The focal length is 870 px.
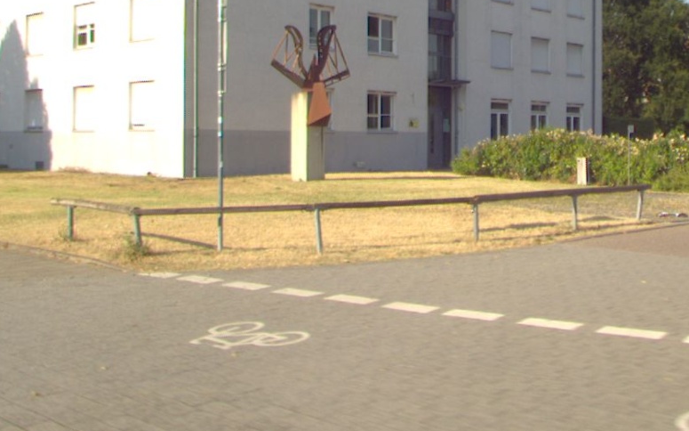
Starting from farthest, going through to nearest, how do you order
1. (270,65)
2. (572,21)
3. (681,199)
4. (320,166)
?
(572,21) → (270,65) → (320,166) → (681,199)

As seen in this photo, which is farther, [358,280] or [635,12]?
[635,12]

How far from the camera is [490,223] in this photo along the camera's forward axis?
15.3 meters

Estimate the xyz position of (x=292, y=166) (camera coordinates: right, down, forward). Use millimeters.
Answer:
(-1443, -1377, 25695)

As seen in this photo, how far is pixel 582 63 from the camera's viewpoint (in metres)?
40.7

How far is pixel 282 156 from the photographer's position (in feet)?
94.3

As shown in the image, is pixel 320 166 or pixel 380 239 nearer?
pixel 380 239

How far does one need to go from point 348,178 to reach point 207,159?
4.21 metres

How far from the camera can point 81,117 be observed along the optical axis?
3117 centimetres

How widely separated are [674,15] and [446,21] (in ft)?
137

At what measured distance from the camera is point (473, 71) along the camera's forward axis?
115 feet

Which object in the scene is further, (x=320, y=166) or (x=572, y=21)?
(x=572, y=21)

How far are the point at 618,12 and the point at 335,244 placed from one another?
218 feet

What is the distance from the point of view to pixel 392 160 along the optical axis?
32178 mm

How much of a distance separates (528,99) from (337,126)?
1129 cm

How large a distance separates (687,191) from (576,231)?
11.8 meters

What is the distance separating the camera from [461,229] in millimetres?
14325

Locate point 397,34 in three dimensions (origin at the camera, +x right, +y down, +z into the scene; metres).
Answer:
(2.00, -6.45, 32.06)

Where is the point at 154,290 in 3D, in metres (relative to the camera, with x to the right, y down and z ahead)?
(-1.87, 0.70, 9.20)

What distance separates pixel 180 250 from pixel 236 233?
1809 mm

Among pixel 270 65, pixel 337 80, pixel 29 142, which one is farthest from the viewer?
pixel 29 142

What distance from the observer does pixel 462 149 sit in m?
35.1

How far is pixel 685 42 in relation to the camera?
69.8 m
